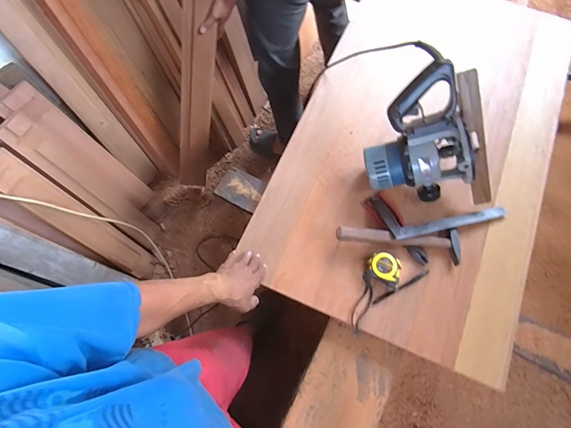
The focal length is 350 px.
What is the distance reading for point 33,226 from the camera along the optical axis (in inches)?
41.88

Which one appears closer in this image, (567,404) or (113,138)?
(567,404)

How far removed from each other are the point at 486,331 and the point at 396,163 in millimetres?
400

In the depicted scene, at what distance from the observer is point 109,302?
36.1 centimetres

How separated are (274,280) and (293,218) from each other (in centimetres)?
15.3

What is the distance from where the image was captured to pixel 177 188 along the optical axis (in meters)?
1.53

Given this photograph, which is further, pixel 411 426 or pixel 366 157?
pixel 411 426

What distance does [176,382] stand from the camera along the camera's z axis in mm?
386

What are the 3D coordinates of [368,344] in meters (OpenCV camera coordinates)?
(0.186, 0.290, 0.778)

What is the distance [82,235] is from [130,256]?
191 millimetres

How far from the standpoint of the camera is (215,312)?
132.7 centimetres

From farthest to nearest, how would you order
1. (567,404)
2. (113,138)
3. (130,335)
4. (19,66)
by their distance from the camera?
(113,138) > (19,66) > (567,404) > (130,335)

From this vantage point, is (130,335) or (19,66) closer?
(130,335)

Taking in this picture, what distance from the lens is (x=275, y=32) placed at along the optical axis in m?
1.12

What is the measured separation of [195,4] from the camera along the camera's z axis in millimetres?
1017

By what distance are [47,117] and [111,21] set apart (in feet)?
1.26

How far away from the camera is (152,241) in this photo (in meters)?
1.41

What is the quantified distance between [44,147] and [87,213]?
24.2 cm

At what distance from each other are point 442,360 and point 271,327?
0.72m

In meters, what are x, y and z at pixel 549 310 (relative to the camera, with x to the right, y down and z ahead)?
(0.684, 0.250, 0.905)

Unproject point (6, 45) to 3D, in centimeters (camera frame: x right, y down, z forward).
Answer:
(-88.0, -53.3, 110.3)

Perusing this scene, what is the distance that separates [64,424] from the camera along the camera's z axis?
23.4cm

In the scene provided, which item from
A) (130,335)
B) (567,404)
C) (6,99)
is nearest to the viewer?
(130,335)
